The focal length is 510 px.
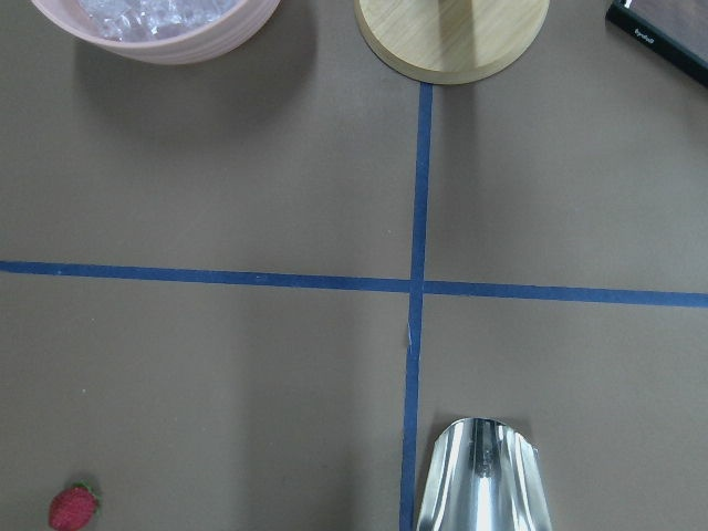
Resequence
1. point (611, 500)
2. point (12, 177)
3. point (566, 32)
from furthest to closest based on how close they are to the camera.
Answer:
point (12, 177)
point (566, 32)
point (611, 500)

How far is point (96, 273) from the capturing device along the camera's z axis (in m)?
0.414

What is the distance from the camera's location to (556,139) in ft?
1.277

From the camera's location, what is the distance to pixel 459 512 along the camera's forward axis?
0.359 m

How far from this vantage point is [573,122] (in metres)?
0.389

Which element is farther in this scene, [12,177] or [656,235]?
[12,177]

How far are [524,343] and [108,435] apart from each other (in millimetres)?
331

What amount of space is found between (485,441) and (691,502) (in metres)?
0.153

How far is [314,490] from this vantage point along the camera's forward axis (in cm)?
38.7

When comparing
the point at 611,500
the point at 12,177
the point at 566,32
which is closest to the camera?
the point at 611,500

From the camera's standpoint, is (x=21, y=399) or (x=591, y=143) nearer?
(x=591, y=143)

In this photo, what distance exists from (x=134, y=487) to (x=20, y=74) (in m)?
0.355

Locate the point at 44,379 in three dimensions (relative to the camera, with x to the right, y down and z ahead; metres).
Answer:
(-0.250, 0.094, 0.411)

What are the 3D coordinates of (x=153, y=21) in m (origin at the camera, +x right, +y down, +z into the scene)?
(-0.157, -0.188, 0.396)

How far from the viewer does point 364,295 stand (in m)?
0.394

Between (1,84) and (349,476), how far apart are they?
1.422 ft

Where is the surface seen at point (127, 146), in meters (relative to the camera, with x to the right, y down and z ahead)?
(-0.187, -0.096, 0.419)

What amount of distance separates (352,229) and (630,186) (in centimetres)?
21.1

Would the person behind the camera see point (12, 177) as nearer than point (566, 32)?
No

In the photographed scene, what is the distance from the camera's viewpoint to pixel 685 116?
1.254 feet

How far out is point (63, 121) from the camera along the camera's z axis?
42.6 cm

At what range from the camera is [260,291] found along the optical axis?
40.1cm

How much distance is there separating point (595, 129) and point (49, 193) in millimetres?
439
